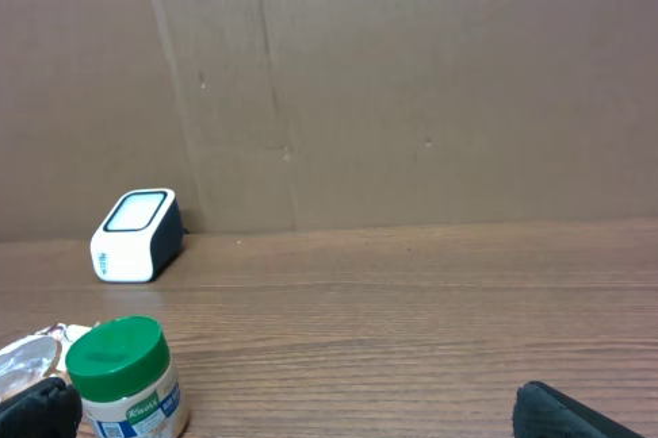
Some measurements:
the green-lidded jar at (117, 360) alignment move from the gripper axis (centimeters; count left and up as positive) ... (12.5, -12.1)
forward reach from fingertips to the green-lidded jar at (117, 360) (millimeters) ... 158
